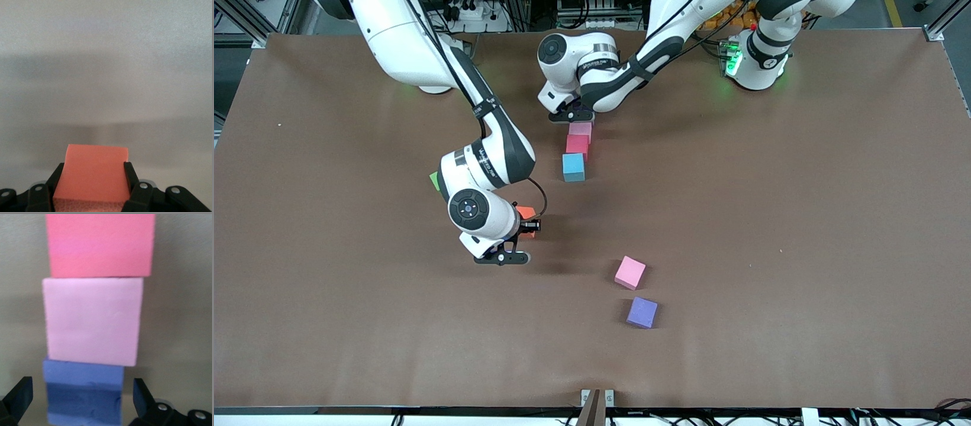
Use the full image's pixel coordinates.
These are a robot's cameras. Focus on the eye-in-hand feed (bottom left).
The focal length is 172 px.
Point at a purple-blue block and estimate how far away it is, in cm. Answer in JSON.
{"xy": [84, 397], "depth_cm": 13.0}
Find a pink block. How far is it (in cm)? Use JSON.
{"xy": [92, 320], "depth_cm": 11.0}
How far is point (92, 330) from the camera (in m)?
0.113
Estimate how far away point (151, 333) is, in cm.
16.8
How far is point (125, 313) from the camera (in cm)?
10.5
